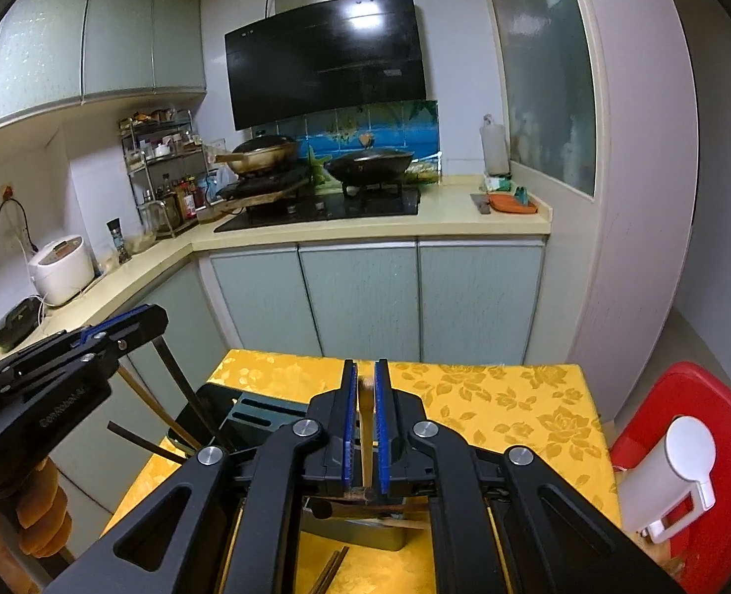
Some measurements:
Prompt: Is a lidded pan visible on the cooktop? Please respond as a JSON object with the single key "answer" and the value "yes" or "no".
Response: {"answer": "yes"}

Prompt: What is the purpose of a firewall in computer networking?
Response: A firewall monitors and filters network traffic according to defined security rules.

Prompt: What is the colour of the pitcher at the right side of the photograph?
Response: White

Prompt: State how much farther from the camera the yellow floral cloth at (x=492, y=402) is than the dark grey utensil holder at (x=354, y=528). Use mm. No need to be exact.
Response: about 199 millimetres

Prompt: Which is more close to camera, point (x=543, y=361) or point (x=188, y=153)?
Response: point (x=543, y=361)

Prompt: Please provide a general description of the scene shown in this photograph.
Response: The photograph shows a kitchen with pale cabinets, a long counter, a cooktop holding cookware and a rack of bottles and jars. In the foreground, black gripper jaws hold a slender stick above a dark holder on a table with a floral covering. A pitcher and part of a chair are visible at the right.

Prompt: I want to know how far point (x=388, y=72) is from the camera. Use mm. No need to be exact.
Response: about 944 millimetres

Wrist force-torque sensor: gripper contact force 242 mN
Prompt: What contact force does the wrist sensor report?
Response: 242 mN

